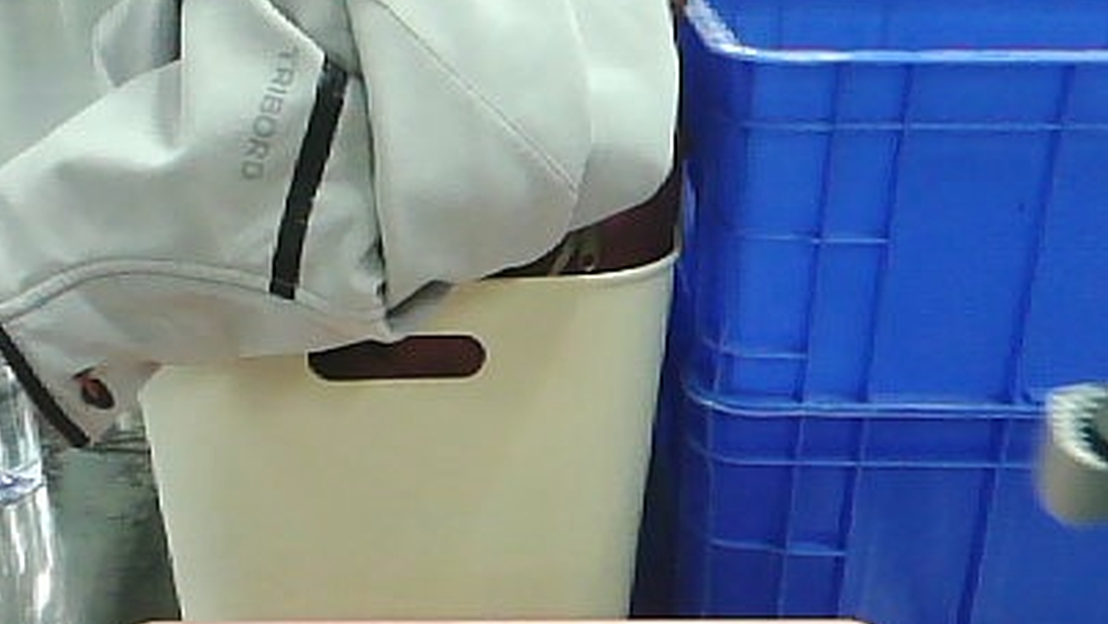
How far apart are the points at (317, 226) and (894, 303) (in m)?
0.270
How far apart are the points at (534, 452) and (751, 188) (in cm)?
15.1
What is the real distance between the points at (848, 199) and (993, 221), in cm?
6.6
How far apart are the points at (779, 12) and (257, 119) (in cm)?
48.1
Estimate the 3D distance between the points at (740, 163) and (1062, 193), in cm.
13.9
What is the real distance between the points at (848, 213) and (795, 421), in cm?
9.6
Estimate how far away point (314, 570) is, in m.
0.639
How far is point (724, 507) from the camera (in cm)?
65.2
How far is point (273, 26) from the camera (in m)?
0.466
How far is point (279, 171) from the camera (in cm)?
46.7
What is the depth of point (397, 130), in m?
0.460
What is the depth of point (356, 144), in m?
0.468
